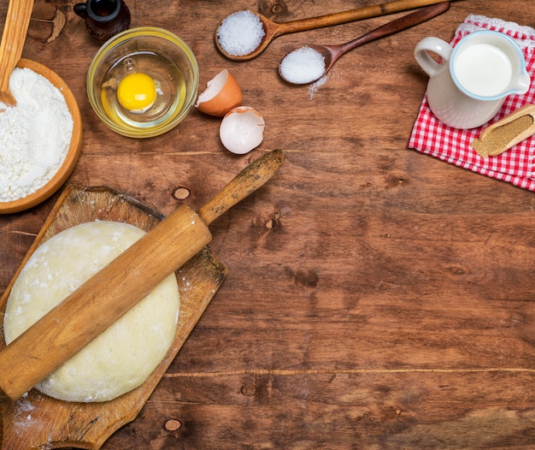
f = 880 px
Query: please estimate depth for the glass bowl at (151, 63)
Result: 93.4 centimetres
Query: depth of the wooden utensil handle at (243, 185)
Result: 83.3 centimetres
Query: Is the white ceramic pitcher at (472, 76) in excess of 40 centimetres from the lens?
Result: yes
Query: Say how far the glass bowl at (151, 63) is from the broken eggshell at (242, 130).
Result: 12.5 centimetres
